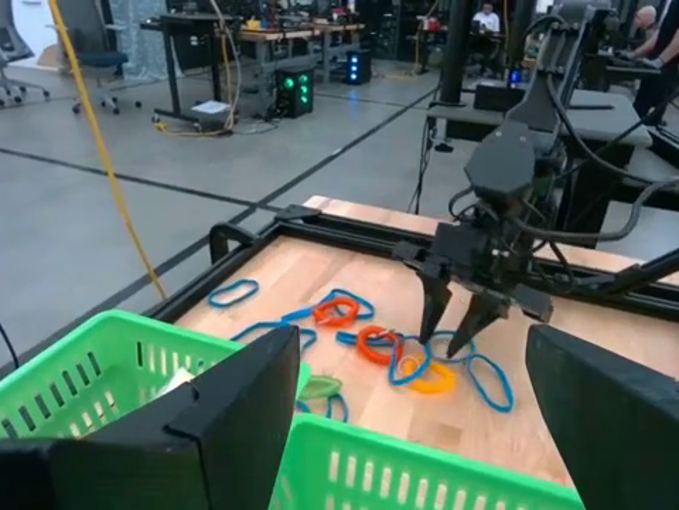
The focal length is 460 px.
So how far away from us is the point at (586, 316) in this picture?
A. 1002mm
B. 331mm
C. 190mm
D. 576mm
D. 576mm
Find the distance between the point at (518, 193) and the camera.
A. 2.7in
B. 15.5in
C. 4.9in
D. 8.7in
B. 15.5in
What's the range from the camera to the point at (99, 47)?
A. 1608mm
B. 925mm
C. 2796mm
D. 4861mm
D. 4861mm
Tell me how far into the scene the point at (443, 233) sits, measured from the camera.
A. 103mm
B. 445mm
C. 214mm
B. 445mm
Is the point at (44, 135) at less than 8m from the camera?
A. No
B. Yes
B. Yes
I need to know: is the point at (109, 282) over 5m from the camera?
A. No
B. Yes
A. No
